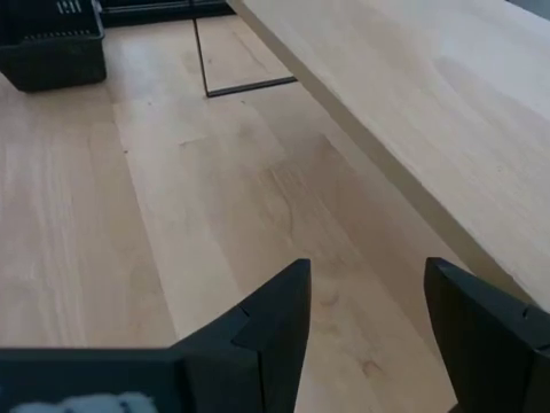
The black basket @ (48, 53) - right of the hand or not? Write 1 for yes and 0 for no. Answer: 0
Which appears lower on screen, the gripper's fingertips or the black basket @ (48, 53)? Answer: The gripper's fingertips are lower in the 2D image.
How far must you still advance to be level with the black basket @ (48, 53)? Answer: The remaining forward travel before the fingers are even with the black basket @ (48, 53) is 30.5 cm.
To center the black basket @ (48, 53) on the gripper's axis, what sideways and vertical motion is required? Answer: To line the gripper up with the black basket @ (48, 53) in its own frame, it should move 29.7 cm left and 7.2 cm up.
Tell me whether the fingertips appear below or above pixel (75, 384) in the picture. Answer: The fingertips appear above pixel (75, 384) in the picture.
